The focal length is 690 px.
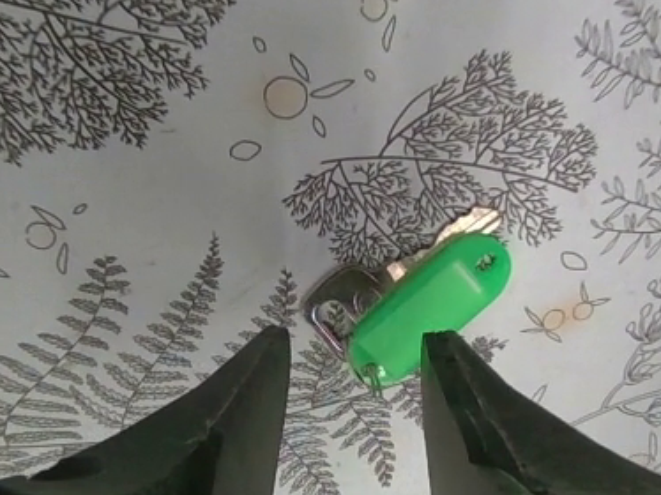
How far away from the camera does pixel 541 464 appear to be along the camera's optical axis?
77mm

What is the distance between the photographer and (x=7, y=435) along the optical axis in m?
0.161

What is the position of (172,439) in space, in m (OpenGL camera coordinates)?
(-0.020, -0.024, -0.087)

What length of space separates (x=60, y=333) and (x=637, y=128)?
0.143 m

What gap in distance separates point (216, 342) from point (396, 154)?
6.1cm

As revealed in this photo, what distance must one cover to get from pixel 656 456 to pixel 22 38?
216 mm

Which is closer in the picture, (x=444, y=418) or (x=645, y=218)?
(x=444, y=418)

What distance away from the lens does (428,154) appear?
0.156 meters

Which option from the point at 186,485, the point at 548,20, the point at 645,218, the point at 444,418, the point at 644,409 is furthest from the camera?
the point at 644,409

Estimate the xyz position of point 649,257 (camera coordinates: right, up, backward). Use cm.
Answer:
(8.7, -0.3, -18.3)

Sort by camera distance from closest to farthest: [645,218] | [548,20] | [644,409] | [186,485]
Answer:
[186,485] < [548,20] < [645,218] < [644,409]

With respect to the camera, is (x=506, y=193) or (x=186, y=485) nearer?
(x=186, y=485)

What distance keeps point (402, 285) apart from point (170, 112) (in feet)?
0.217

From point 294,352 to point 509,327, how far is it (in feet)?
0.192

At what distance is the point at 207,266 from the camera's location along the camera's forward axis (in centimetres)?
15.5

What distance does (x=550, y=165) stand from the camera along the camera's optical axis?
16.4 centimetres

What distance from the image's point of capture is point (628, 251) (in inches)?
7.10

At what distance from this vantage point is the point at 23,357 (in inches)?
6.06

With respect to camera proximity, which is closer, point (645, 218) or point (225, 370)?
point (225, 370)

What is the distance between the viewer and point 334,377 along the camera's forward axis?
0.575 ft

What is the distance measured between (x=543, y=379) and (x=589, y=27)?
96 millimetres

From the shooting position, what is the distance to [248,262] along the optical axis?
0.157 m

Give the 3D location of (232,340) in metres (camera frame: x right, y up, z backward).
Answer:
(-0.023, -0.022, -0.164)
